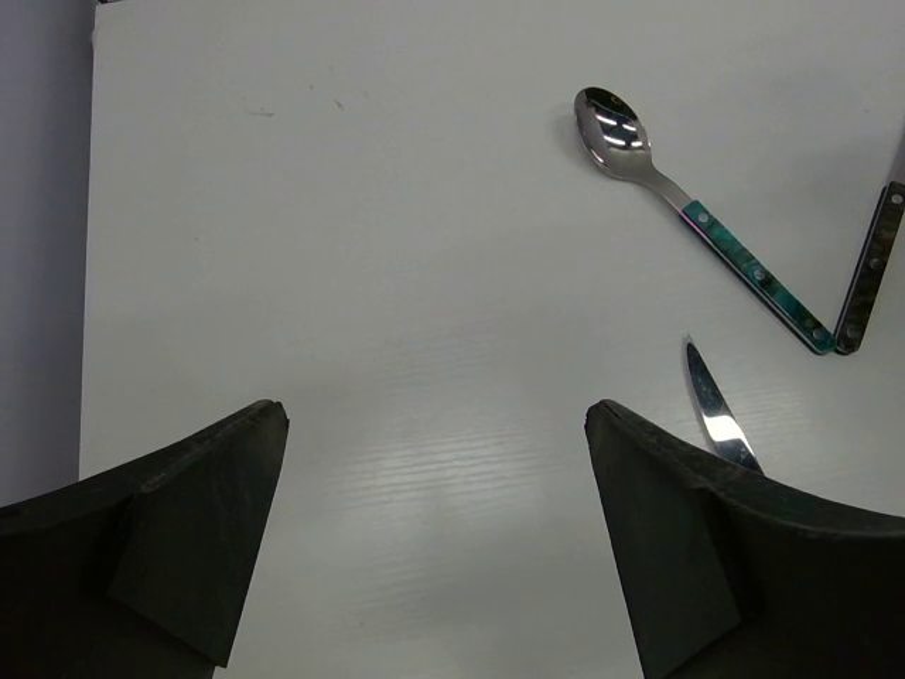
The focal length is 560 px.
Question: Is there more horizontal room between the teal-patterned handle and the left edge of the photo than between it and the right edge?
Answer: yes

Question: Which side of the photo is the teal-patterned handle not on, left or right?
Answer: left

